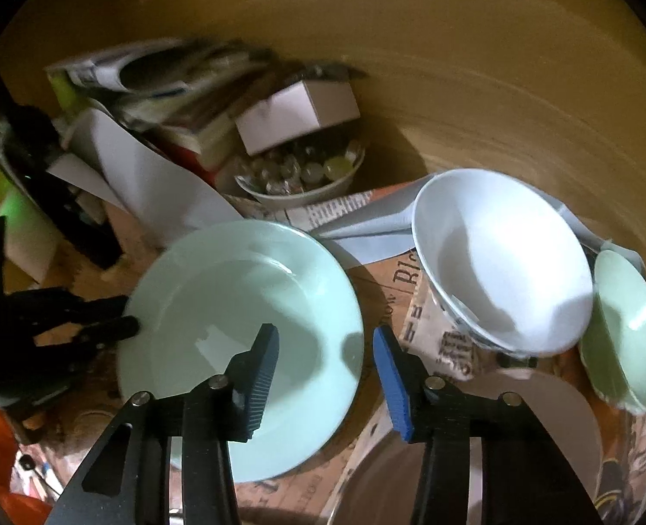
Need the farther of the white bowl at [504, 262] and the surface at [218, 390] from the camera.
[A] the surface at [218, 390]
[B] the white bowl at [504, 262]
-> [B] the white bowl at [504, 262]
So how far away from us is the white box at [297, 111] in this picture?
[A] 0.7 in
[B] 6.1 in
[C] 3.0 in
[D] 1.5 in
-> [B] 6.1 in
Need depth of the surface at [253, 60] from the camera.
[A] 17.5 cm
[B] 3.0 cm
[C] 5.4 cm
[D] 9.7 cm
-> [A] 17.5 cm
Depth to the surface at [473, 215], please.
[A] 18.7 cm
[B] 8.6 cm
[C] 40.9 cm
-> [A] 18.7 cm
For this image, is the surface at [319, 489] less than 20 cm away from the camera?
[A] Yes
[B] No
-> [A] Yes
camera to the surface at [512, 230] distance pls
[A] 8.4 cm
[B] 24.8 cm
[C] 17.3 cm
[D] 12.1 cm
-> [C] 17.3 cm
